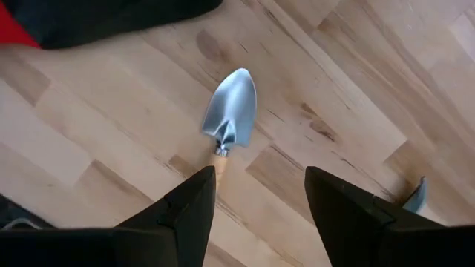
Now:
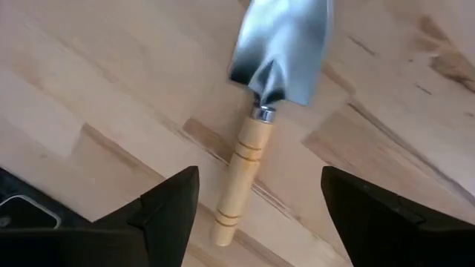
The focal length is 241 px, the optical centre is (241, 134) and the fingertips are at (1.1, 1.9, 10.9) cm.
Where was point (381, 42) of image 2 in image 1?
[284, 113]
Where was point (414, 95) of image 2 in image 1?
[304, 141]
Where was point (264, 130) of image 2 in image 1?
[223, 161]
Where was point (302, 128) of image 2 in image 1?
[245, 161]
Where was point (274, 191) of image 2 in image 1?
[229, 204]
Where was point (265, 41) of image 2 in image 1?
[223, 110]
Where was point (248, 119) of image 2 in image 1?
[213, 155]
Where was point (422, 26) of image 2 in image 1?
[303, 107]
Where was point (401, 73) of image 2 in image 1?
[296, 130]
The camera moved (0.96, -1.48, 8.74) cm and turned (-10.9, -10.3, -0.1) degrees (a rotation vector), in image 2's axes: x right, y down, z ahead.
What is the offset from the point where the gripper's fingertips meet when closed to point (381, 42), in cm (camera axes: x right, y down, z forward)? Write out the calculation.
In image 1: (284, 113)
Lens distortion: small
With the camera's turn undone = (284, 113) rotated by (10.9, 10.3, 0.1) degrees = (333, 63)
Parallax in x = 333 - 381 = -48 px
Pixels from centre = 333 - 241 = 92 px
Depth = (focal length · move right - pixels from centre · move ahead) / parallax = (241 · 0.96 - 92 · 8.74) / (-48) = (231.36 - 804.08) / (-48) = -572.72 / (-48) = 11.9 cm
Right of the camera = (x - centre x) · depth / focal length = (381 - 241) · 11.9 / 241 = 6.9 cm
Down from the camera = (y - centre y) · depth / focal length = (42 - 134) · 11.9 / 241 = -4.5 cm
Offset = (right, down, depth) - fingertips = (6.9, -4.5, 11.9) - (1.1, 1.9, 10.9) = (5.8, -6.4, 1.0) cm
Is that point where the fingertips would close? no
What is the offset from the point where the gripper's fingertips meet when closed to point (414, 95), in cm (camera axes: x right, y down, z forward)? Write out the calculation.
In image 1: (304, 141)
Lens distortion: small
With the camera's turn undone = (304, 141) rotated by (10.9, 10.3, 0.1) degrees = (354, 94)
Parallax in x = 354 - 414 = -60 px
Pixels from centre = 354 - 241 = 113 px
Depth = (focal length · move right - pixels from centre · move ahead) / parallax = (241 · 0.96 - 113 · 8.74) / (-60) = (231.36 - 987.62) / (-60) = -756.26 / (-60) = 12.6 cm
Right of the camera ≈ 9.2 cm
Down from the camera ≈ -2.1 cm
Offset = (right, down, depth) - fingertips = (9.2, -2.1, 12.6) - (1.1, 1.9, 10.9) = (8.1, -4.0, 1.7) cm
Is that point where the fingertips would close? no
